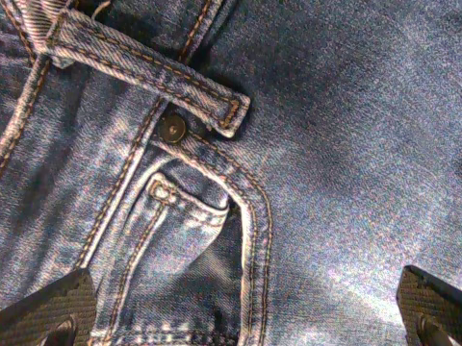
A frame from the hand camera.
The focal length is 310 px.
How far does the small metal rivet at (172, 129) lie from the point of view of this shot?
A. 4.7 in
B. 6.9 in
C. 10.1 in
A
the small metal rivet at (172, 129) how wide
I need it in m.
0.010 m.
